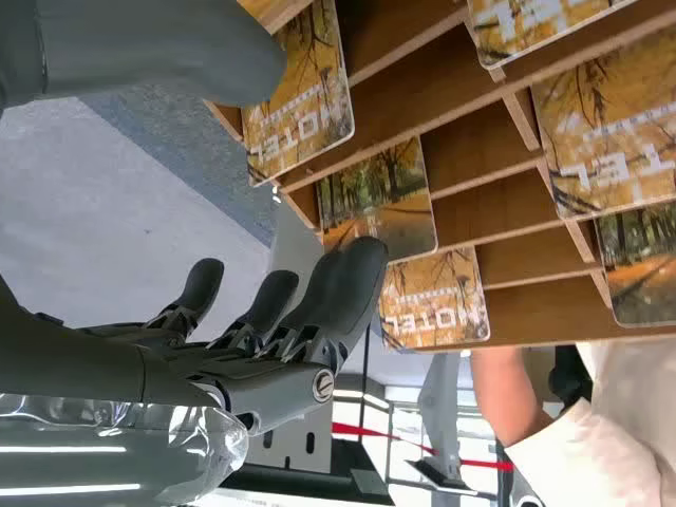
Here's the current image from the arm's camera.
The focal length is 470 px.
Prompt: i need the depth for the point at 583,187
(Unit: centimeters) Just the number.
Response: 11.6

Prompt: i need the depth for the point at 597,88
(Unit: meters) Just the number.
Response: 0.114

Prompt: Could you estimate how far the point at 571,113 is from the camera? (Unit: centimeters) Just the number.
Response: 11.7

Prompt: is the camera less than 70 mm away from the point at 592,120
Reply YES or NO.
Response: NO.

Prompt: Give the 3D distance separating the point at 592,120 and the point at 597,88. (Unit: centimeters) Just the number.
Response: 0.8

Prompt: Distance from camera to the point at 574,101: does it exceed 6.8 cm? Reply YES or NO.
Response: YES.

